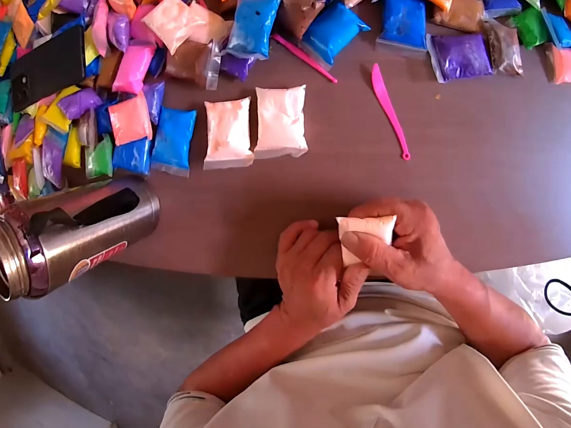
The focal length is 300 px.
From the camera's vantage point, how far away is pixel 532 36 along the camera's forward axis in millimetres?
209

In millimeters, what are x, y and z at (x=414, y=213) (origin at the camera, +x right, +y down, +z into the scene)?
(107, 1, 233)

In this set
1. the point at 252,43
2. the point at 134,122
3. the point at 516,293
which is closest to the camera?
the point at 252,43

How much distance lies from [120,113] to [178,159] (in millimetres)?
89

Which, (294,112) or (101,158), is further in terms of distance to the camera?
(101,158)

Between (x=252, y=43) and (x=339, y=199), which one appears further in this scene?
(x=339, y=199)

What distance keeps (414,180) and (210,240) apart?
23.5 cm

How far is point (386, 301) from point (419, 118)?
8.94 inches

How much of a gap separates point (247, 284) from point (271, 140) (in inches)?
9.25

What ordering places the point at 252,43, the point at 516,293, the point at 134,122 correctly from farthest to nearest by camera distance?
the point at 516,293, the point at 134,122, the point at 252,43

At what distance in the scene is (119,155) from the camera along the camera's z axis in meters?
0.316

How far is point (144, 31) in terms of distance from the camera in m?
0.269

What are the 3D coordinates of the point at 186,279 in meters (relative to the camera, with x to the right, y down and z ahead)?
(-0.355, 0.236, 1.007)

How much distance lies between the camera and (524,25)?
0.208 m

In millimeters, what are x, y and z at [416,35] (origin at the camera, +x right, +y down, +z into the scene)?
(132, -182, 244)

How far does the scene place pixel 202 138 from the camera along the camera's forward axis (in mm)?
304

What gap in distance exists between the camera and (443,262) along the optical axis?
9.76 inches

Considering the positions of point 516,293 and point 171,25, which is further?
point 516,293

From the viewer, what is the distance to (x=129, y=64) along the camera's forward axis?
278mm

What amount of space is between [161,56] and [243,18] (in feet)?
0.372

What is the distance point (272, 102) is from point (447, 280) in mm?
245

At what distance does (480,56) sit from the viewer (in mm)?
234

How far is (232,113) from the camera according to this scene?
0.951ft
